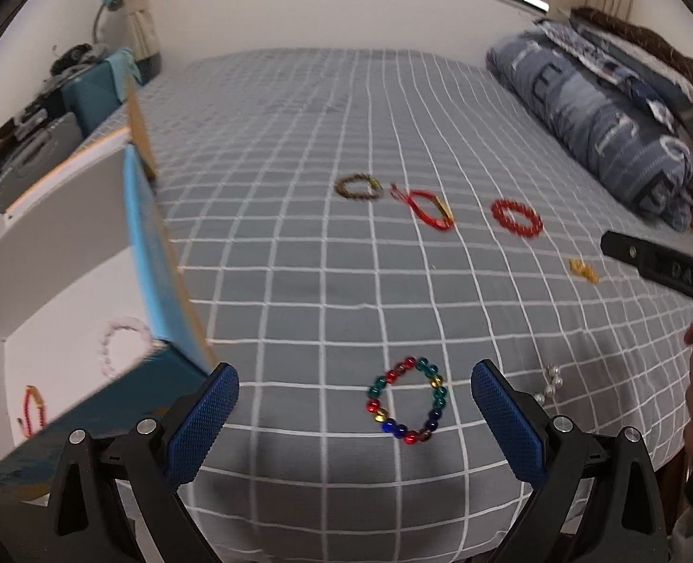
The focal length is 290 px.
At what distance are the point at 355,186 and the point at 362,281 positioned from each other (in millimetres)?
153

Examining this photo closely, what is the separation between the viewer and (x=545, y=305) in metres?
0.256

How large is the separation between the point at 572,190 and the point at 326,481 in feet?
2.028

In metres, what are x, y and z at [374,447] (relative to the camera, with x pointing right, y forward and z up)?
(0.018, 0.175, -0.114)

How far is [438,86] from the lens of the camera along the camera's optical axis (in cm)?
73.0

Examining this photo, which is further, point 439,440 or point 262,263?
point 262,263

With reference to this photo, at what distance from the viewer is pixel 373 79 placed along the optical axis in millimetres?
727

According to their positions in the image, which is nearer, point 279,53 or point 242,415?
point 242,415

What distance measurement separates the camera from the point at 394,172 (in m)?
0.391

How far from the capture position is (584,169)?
53.0 cm

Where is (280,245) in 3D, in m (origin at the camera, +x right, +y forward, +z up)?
(-0.067, 0.287, 0.037)

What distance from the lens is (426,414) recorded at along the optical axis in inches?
7.54

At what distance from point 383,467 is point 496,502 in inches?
3.65

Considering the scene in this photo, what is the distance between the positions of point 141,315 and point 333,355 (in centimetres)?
19.0

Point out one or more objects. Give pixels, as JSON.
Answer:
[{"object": "red cord bracelet", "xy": [429, 208]}, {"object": "open box", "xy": [74, 336]}, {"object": "pale pink bracelet", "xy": [123, 343]}, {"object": "red bead ring", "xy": [517, 217]}, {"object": "brown bracelet", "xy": [359, 186]}]

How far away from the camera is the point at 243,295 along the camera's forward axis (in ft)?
0.825

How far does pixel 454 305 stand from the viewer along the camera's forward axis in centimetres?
25.2

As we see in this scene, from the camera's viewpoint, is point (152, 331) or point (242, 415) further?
point (242, 415)
